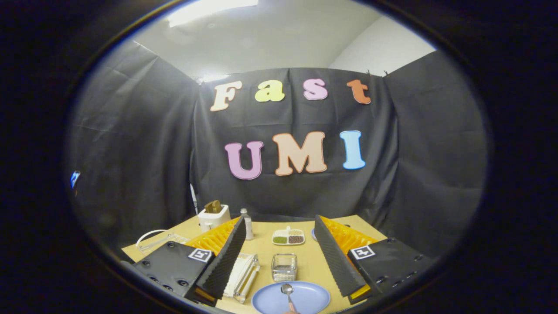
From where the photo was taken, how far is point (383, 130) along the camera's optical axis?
0.80m

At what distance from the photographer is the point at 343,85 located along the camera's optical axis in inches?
35.49

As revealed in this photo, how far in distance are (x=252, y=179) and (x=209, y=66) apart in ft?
6.32

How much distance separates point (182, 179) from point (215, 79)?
43.70 inches

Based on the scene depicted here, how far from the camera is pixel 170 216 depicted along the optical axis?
723 mm

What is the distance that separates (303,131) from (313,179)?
365 millimetres

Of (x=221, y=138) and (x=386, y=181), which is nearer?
(x=386, y=181)

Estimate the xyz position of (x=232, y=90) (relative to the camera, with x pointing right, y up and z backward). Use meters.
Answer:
(-0.419, 0.702, -1.022)

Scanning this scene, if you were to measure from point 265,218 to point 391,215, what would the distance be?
3.150ft

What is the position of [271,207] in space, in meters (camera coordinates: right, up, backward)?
(-0.069, -0.360, -0.949)

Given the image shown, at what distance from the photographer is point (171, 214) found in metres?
0.74

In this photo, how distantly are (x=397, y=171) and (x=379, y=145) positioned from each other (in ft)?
0.88

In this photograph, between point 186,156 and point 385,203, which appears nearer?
point 385,203

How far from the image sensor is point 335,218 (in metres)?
0.82

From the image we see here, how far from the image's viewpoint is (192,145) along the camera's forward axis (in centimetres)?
101.2

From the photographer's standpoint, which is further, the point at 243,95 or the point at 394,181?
the point at 243,95

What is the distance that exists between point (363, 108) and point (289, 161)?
0.73 metres

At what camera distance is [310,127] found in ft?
3.05

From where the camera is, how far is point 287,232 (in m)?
0.65

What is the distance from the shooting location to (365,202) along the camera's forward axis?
2.706 ft

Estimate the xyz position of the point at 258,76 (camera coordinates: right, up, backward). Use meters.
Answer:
(-0.200, 0.842, -1.002)
